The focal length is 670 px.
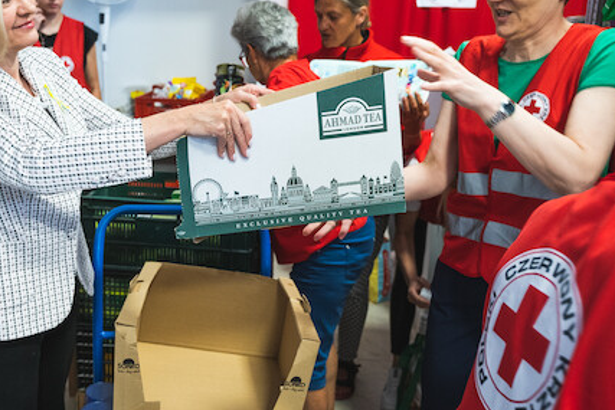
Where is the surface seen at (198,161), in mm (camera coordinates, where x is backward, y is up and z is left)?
(-1368, 89, 226)

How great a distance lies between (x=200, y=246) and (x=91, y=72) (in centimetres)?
202

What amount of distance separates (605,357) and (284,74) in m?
1.50

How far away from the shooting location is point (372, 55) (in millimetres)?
2825

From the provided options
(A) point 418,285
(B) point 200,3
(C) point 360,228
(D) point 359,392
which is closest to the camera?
(C) point 360,228

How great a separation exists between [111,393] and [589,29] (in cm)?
158

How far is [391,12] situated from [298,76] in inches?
125

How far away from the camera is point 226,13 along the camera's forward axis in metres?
4.95

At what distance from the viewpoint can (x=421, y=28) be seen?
16.5ft

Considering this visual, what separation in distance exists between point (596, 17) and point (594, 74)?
3.23 ft

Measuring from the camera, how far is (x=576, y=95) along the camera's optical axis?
56.8 inches

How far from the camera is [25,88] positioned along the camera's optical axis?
157 cm

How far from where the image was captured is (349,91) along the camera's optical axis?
135cm

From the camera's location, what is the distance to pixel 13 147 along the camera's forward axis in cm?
129

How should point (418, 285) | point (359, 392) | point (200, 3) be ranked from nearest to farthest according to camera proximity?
point (418, 285)
point (359, 392)
point (200, 3)

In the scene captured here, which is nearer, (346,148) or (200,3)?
(346,148)

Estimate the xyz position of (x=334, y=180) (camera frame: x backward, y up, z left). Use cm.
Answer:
(-142, 5, -6)

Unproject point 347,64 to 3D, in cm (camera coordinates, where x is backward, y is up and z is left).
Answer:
(-229, 48, -14)

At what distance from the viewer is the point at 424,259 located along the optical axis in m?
3.46

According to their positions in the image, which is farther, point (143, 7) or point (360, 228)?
point (143, 7)

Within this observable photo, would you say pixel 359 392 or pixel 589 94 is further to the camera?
pixel 359 392

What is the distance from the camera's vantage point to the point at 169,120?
136cm

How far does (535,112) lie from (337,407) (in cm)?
182
